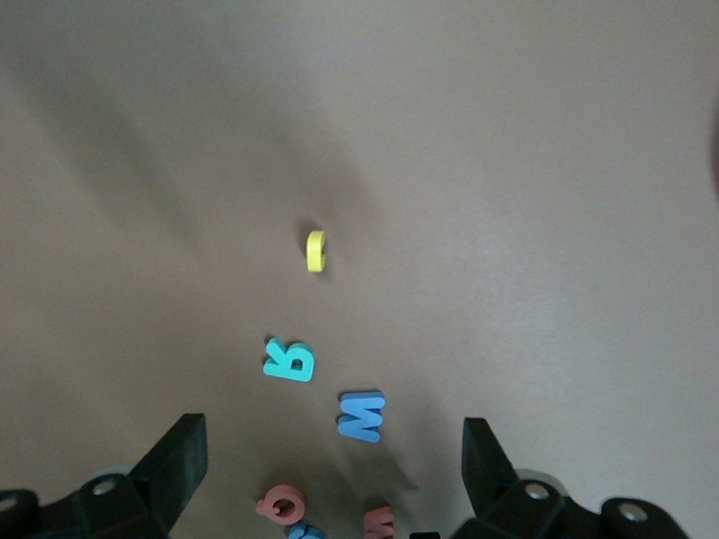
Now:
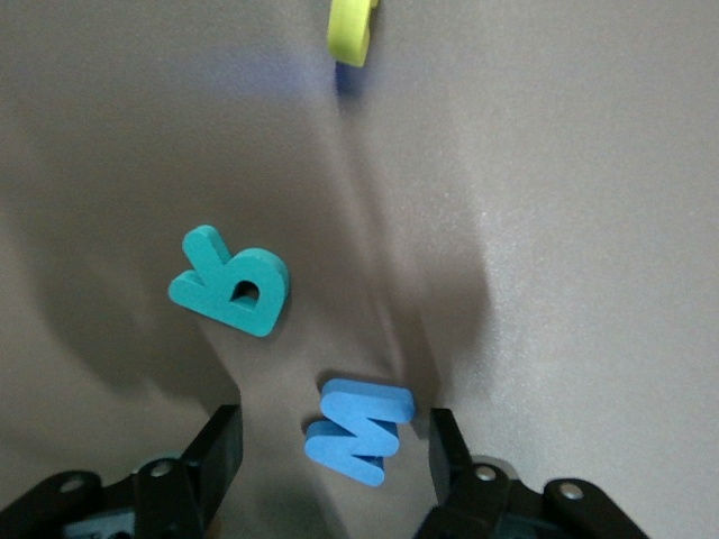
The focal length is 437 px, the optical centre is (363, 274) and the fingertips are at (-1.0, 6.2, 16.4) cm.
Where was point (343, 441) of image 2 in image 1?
[355, 422]
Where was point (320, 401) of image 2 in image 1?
[340, 405]
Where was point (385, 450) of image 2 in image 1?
[377, 423]
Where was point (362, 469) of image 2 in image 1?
[367, 435]
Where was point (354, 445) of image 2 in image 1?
[361, 423]
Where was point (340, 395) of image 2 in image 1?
[349, 400]
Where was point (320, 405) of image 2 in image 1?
[340, 407]
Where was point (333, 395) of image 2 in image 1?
[345, 401]
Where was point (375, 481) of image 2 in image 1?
[375, 439]
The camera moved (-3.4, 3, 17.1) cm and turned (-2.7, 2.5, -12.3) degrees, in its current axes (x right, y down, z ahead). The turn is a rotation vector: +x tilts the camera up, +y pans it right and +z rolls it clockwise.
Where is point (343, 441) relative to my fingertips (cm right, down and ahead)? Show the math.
Match in image 1: (355, 422)
Lens distortion: small
With the camera's turn undone = (355, 422) rotated by (2.7, -2.5, 12.3) degrees = (307, 393)
Shift in y = 393 − 441 = -48 px
Pixels from centre = 393 − 274 = 119 px
Depth = (focal length × move down − pixels from centre × move ahead) ÷ shift = (437 × 3 − 119 × 17.1) ÷ (-48) = (1311 − 2034.9) ÷ (-48) = -723.9 ÷ (-48) = 15.1 cm
Right of the camera = (x − centre x) × depth ÷ focal length = (343 − 363) × 15.1 ÷ 437 = -0.7 cm
Down from the camera = (y − centre y) × depth ÷ focal length = (441 − 274) × 15.1 ÷ 437 = 5.8 cm
Offset = (right, down, depth) − fingertips = (-0.7, 5.8, 15.1) − (-1.0, 6.2, 16.4) = (0.3, -0.4, -1.3) cm
Between the fingers? yes
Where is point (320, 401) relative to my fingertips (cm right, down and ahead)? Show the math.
Match in image 1: (340, 405)
Lens distortion: small
With the camera's turn undone = (340, 405) rotated by (2.7, -2.5, 12.3) degrees = (296, 374)
Shift in y = 374 − 401 = -27 px
Pixels from centre = 374 − 274 = 100 px
Depth = (focal length × move down − pixels from centre × move ahead) ÷ shift = (437 × 3 − 100 × 17.1) ÷ (-27) = (1311 − 1710) ÷ (-27) = -399 ÷ (-27) = 14.8 cm
Right of the camera = (x − centre x) × depth ÷ focal length = (320 − 363) × 14.8 ÷ 437 = -1.5 cm
Down from the camera = (y − centre y) × depth ÷ focal length = (401 − 274) × 14.8 ÷ 437 = 4.3 cm
Offset = (right, down, depth) − fingertips = (-1.5, 4.3, 14.8) − (-1.0, 6.2, 16.4) = (-0.5, -1.9, -1.6) cm
Between the fingers? no
